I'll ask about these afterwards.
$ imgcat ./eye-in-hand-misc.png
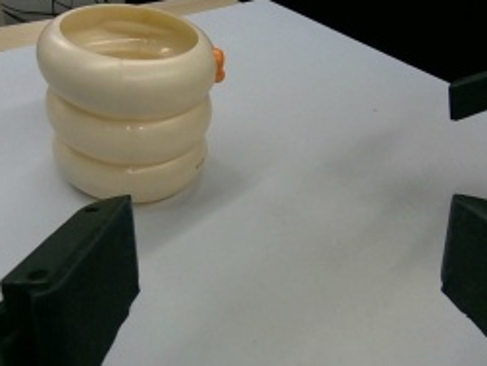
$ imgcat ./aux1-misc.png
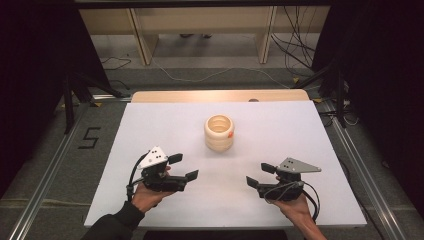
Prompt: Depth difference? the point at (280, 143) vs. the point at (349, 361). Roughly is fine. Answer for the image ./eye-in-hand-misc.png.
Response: Looks like 15 centimetres.

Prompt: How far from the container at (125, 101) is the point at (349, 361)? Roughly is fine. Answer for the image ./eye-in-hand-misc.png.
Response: Looks like 18 centimetres.

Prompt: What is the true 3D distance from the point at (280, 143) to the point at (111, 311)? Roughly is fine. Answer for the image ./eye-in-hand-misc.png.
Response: 30 centimetres or so.

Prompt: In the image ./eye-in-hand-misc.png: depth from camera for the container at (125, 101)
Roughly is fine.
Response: Approximately 22 centimetres.

